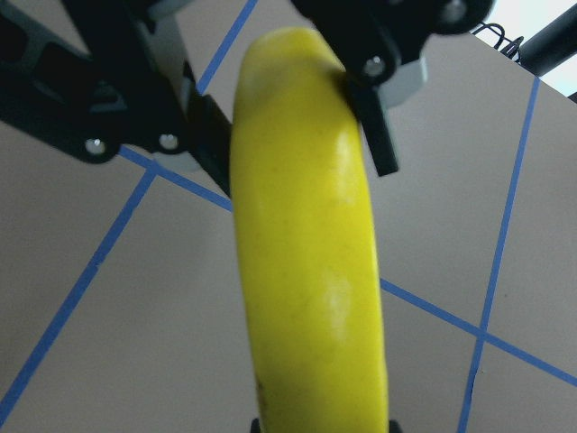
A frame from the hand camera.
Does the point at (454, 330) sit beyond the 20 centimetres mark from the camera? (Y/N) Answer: Y.
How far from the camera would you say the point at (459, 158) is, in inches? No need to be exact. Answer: Around 21 inches.
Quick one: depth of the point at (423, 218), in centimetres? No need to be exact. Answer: Around 48 centimetres.
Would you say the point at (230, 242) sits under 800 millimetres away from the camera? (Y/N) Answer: Y.
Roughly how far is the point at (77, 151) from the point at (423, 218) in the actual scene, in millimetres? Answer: Around 422 millimetres.
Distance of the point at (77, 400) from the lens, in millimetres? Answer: Around 327 millimetres.
